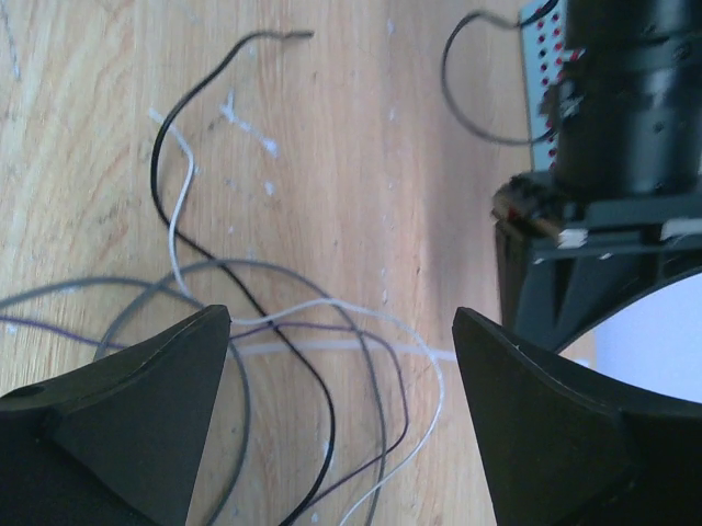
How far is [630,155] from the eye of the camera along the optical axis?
17.0cm

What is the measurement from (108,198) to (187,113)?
58mm

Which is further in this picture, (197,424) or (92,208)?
(92,208)

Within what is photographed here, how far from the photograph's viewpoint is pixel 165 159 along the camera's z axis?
20.1 cm

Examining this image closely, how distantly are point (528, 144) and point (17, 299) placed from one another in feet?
1.511

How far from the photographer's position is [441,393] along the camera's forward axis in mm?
336

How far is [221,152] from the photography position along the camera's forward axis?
221mm

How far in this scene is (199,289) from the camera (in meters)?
0.209

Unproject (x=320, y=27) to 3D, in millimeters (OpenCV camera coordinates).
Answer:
(-21, -151, 272)

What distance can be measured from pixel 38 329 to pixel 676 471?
19.7cm

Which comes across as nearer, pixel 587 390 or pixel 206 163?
pixel 587 390

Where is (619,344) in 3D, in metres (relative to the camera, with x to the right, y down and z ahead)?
(0.362, 0.108, 0.581)

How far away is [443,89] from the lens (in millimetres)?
361

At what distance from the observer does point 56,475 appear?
0.204ft

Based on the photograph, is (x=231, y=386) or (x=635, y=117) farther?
(x=231, y=386)

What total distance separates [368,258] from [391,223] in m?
0.035

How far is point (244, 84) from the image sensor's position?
232mm

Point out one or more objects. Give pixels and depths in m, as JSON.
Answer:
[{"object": "pale straight strip", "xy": [328, 345], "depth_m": 0.262}]
